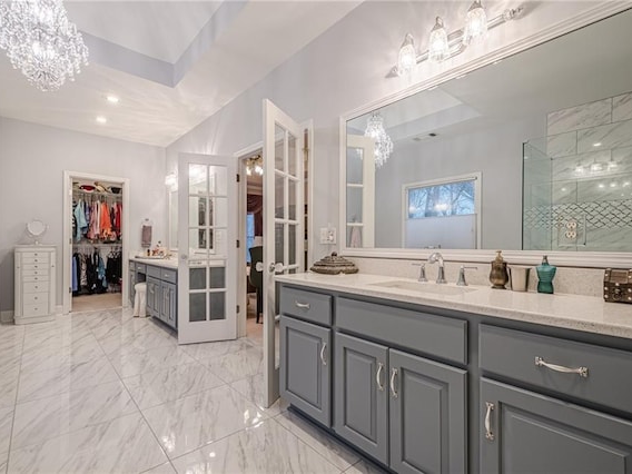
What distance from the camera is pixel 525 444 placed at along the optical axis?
1.04m

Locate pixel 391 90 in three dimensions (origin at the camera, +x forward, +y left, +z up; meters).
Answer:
(2.15, -0.51, 0.99)

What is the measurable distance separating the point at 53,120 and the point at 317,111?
4.31 metres

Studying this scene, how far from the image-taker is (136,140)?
5447mm

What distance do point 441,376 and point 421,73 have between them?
1.75m

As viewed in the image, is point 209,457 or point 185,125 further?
point 185,125

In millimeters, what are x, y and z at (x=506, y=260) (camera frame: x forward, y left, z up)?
(1608, -960, -121)

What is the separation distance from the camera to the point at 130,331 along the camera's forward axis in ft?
12.7

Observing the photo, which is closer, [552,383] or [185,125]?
[552,383]

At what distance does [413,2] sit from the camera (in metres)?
2.00

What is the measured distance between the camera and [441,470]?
1.25m

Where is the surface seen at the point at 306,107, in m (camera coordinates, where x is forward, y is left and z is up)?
(2.78, 0.09, 1.15)

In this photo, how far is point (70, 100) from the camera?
3867mm

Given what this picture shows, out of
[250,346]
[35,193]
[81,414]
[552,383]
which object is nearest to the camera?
[552,383]

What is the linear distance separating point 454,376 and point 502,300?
0.35 meters

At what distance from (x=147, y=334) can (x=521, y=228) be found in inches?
155

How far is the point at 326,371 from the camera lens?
67.8 inches

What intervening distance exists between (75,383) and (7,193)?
367 centimetres

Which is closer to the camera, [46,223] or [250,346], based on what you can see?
[250,346]

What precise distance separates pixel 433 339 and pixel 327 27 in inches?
99.4

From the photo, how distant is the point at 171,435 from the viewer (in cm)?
180

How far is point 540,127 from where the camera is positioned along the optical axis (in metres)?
1.55

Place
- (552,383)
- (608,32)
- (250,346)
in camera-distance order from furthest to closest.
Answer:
(250,346) → (608,32) → (552,383)
